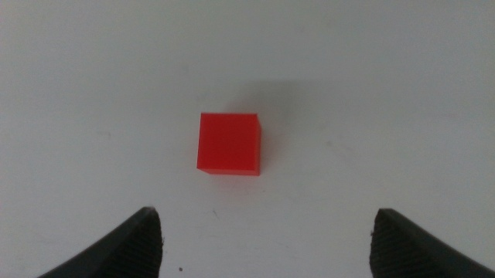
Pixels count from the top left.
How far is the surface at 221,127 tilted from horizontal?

approximately 6°

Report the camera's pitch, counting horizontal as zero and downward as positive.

approximately 79°

